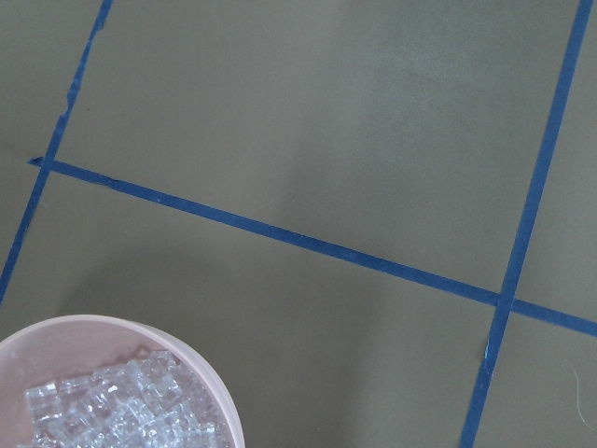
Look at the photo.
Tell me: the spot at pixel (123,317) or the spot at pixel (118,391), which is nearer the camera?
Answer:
spot at pixel (118,391)
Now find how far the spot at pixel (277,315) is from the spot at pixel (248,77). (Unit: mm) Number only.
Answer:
203
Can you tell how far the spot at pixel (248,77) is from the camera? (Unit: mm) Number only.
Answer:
373
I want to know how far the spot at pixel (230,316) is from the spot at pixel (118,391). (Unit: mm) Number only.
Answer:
97
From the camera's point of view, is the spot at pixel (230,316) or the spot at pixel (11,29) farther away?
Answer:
spot at pixel (11,29)
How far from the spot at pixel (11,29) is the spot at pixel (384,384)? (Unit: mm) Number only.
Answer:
468
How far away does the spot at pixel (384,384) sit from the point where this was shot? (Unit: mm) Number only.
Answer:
330
